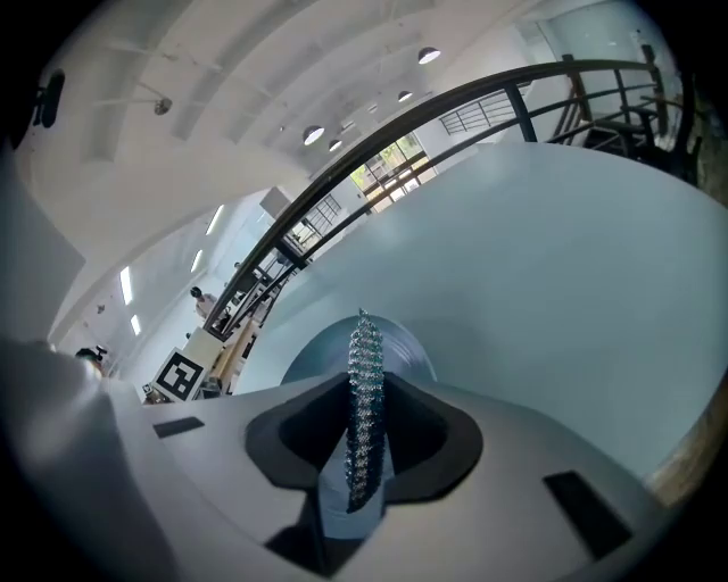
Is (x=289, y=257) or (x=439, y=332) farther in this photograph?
(x=289, y=257)

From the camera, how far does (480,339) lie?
0.148 metres

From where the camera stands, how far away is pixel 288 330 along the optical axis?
466 mm

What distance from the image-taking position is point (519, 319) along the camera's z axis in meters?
0.132

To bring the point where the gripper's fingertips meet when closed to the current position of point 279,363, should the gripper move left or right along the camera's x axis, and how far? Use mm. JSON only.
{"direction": "left", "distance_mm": 206}

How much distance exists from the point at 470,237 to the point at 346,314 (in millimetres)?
260

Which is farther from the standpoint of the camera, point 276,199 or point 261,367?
point 276,199

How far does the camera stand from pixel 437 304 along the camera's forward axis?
0.695ft

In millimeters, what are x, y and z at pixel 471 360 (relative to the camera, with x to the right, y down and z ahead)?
(98, 66, 141)

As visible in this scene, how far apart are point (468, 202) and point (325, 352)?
1.347ft

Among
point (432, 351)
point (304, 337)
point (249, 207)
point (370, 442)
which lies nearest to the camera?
point (370, 442)

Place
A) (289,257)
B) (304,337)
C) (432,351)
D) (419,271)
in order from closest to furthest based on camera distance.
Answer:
(432,351)
(419,271)
(304,337)
(289,257)

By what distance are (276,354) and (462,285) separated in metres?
0.457

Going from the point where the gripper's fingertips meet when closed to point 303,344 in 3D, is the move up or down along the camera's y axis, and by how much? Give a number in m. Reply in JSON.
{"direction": "down", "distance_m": 0.067}

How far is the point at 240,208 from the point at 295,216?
5.336m

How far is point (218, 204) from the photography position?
2240 mm

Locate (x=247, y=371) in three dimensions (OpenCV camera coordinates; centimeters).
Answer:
(-40.1, 27.0, 47.9)

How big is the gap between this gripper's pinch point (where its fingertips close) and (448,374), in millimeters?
98

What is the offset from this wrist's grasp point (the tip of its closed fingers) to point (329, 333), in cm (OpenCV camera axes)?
(-5.2, 1.4, 15.5)

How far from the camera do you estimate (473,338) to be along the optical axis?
153mm

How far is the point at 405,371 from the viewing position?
171 mm

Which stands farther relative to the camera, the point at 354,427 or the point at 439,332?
the point at 439,332

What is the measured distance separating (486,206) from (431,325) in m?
0.265

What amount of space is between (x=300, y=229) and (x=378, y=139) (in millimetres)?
4529

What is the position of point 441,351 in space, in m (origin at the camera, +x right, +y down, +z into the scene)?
(0.078, 0.064, 0.167)

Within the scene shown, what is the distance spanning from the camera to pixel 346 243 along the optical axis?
656 millimetres

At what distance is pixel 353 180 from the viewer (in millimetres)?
5694
